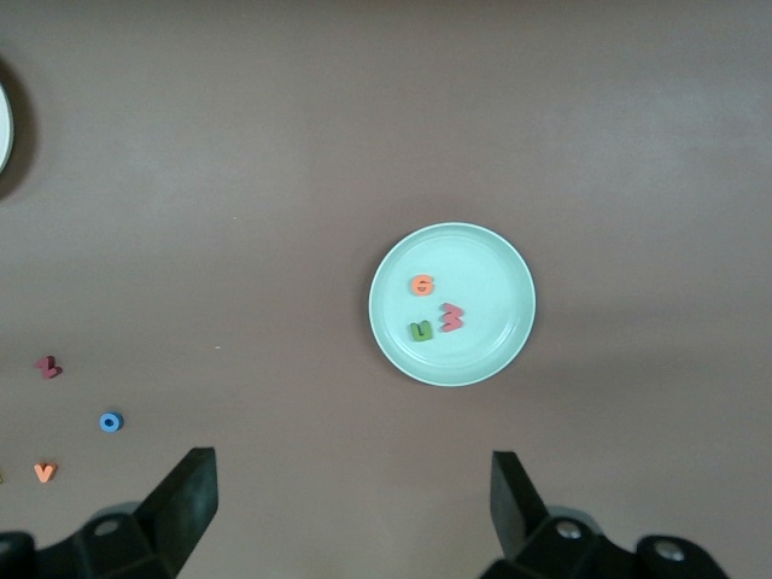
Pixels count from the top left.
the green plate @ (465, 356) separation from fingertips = 43.5 cm.
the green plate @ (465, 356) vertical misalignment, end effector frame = 7.0 cm down.
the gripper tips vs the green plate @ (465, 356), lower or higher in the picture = Lower.
